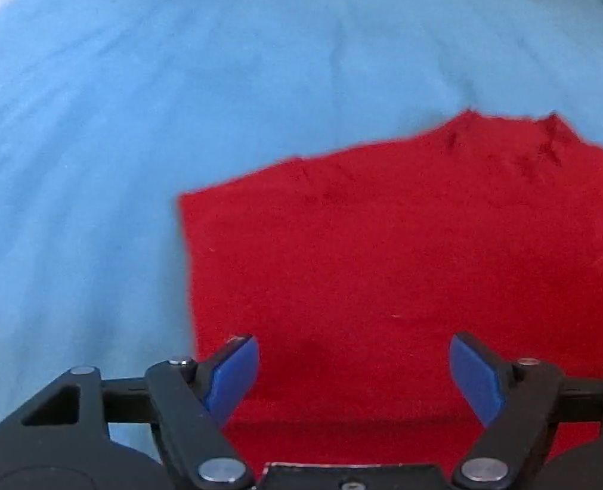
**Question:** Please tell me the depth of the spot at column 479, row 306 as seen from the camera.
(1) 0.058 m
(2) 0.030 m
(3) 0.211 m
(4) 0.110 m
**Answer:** (3) 0.211 m

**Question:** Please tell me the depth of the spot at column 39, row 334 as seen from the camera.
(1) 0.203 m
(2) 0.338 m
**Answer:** (1) 0.203 m

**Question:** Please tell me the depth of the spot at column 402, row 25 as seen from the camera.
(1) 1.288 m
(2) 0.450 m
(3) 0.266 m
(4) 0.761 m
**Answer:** (2) 0.450 m

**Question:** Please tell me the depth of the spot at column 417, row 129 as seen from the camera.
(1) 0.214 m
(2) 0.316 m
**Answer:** (2) 0.316 m

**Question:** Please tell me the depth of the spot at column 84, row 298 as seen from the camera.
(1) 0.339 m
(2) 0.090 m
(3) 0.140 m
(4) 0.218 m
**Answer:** (4) 0.218 m

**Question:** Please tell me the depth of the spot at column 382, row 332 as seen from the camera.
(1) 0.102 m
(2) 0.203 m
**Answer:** (2) 0.203 m

